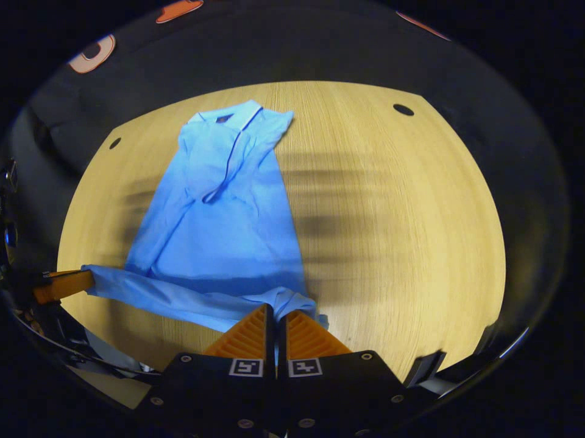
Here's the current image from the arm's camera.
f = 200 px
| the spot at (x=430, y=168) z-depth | 27.2 cm |
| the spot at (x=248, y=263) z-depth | 22.0 cm |
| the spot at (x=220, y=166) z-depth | 27.8 cm |
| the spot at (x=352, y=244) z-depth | 22.8 cm |
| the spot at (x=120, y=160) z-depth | 35.1 cm |
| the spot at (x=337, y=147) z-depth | 29.6 cm |
